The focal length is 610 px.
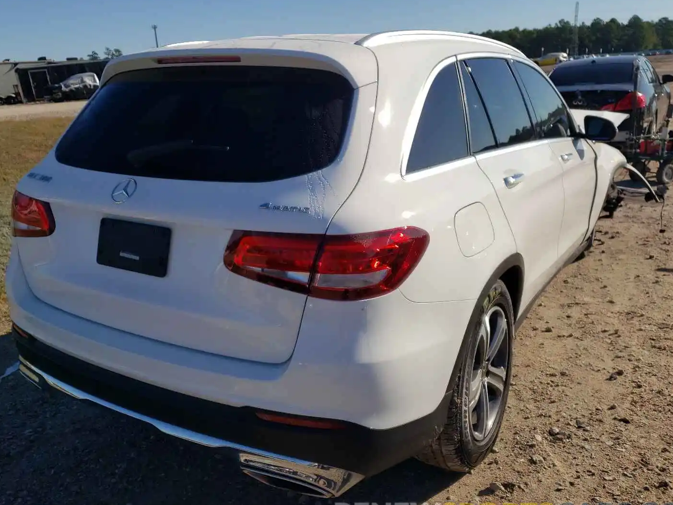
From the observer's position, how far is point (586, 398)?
350 centimetres

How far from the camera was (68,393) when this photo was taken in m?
2.56

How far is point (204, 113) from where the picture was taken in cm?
243

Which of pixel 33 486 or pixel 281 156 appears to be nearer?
pixel 281 156

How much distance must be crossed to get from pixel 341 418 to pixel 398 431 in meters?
0.24

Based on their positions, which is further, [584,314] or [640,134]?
[640,134]

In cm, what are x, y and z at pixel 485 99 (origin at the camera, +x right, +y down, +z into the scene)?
(78, -81, 322)

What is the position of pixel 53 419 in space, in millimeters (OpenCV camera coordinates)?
(-1584, 935, 3454)

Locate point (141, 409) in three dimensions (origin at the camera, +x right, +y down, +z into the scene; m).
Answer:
(-0.74, 0.60, 2.33)

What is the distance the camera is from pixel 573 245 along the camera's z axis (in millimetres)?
4456

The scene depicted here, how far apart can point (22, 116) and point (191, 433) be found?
844 inches

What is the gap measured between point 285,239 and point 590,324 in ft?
10.7

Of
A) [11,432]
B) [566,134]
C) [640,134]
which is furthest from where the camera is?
[640,134]

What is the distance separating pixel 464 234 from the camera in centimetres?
245

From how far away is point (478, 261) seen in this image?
8.26ft

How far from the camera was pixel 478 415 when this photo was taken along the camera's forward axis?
2.91 metres

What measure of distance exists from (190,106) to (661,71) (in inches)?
1954

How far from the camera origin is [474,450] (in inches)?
109

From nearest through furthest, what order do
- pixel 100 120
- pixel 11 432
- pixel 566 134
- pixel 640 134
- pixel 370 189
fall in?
pixel 370 189
pixel 100 120
pixel 11 432
pixel 566 134
pixel 640 134

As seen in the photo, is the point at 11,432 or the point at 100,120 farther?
the point at 11,432

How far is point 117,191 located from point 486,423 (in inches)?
76.8

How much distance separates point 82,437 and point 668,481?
2.92m

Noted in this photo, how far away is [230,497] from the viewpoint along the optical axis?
279cm
